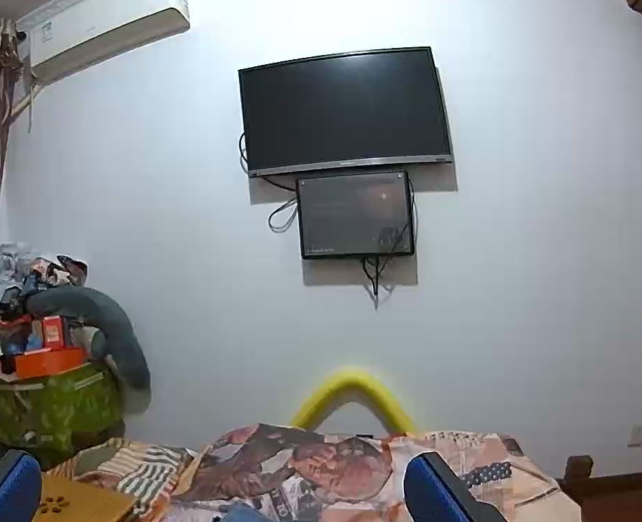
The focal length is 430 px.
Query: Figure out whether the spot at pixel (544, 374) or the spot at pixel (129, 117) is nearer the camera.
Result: the spot at pixel (544, 374)
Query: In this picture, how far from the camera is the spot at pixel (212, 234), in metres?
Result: approximately 1.67m
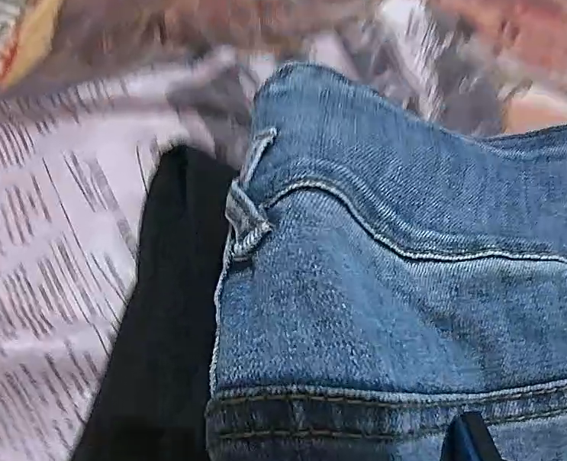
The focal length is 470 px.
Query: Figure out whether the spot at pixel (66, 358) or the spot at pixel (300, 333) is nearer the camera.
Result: the spot at pixel (300, 333)
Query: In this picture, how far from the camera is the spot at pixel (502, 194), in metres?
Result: approximately 0.14m
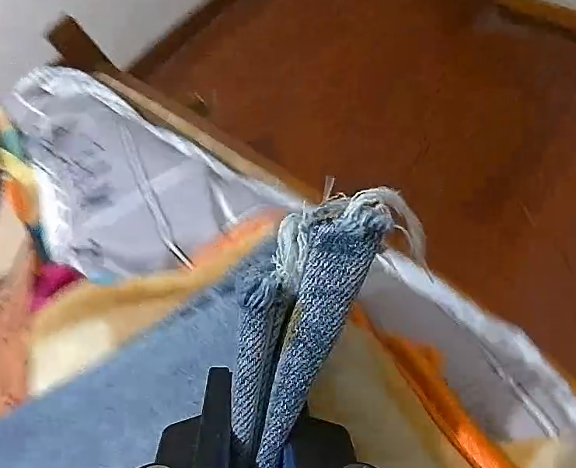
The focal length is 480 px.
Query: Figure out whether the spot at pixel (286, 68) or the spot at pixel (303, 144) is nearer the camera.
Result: the spot at pixel (303, 144)
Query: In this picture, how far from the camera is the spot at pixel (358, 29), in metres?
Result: approximately 1.20m
